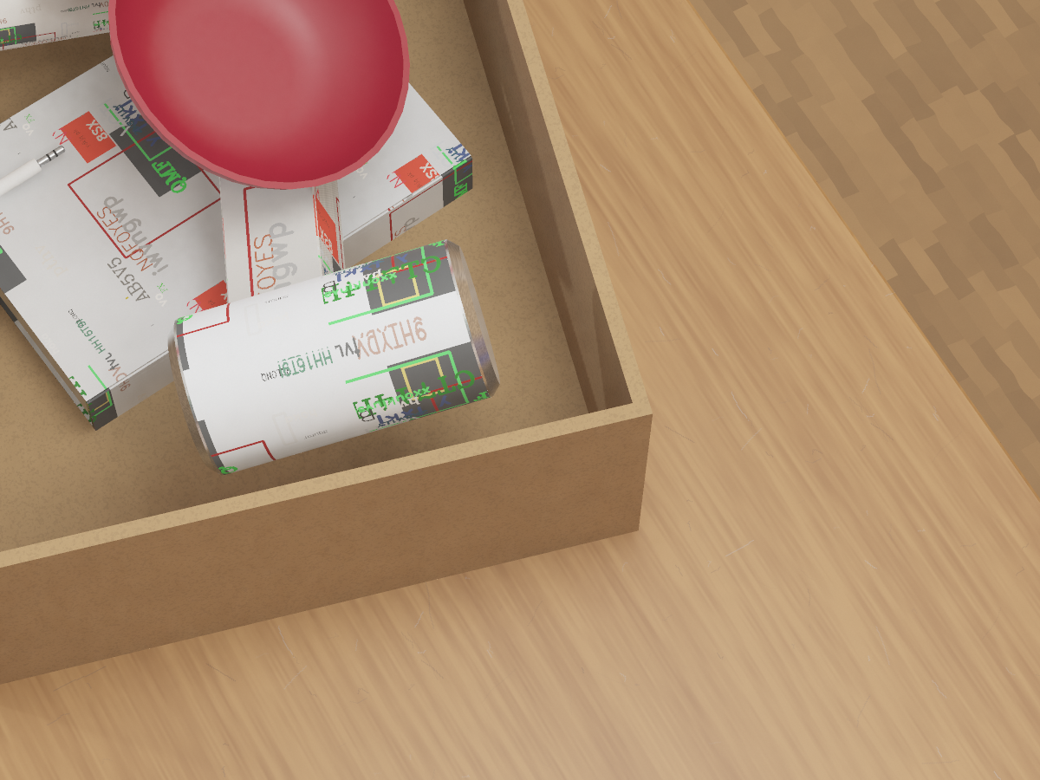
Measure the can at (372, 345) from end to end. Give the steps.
Real span ≈ 12.3 cm
Opposite edges: (181, 402), (482, 314)
Apparent span = √((482 − 181)² + (402 − 314)²) = 314 px
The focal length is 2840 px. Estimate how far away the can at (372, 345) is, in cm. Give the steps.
Distance from the camera = focal length × real span ÷ apparent span = 2840 × 12.3 ÷ 314 = 111.2 cm
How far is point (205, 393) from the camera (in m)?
1.11
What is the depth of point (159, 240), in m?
1.27
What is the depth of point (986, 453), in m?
1.26
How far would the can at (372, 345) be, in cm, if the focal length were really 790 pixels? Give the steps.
Distance from the camera = focal length × real span ÷ apparent span = 790 × 12.3 ÷ 314 = 30.9 cm
